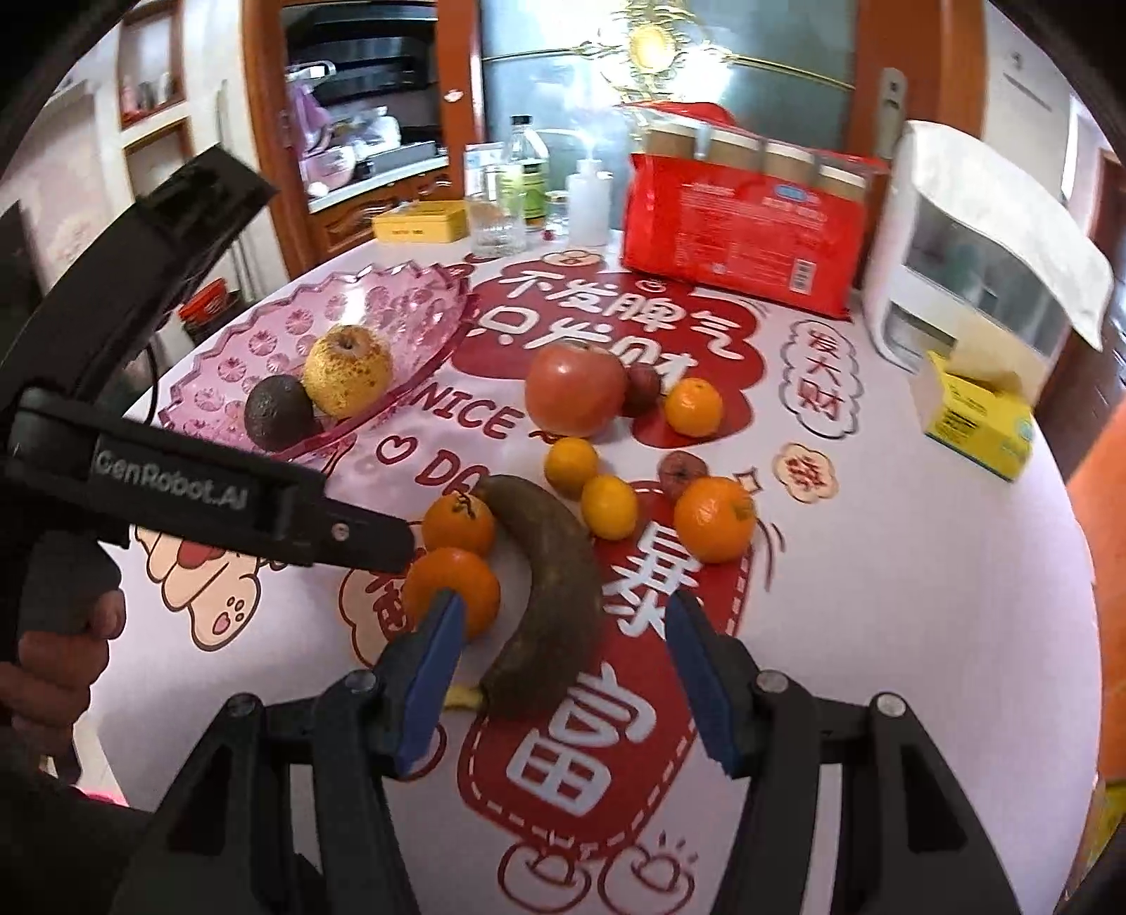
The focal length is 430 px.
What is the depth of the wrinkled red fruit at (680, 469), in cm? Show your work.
Actual size ≈ 2.8 cm
Edge pixels: (660, 487), (697, 456)
Size in the image = √((697 − 660)² + (487 − 456)²) = 48 px
Distance = focal length × actual size ÷ size in the image = 430 × 2.8 ÷ 48 = 25.1 cm
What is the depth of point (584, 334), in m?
0.38
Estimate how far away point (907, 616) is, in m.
0.19
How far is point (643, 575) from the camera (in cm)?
22.3
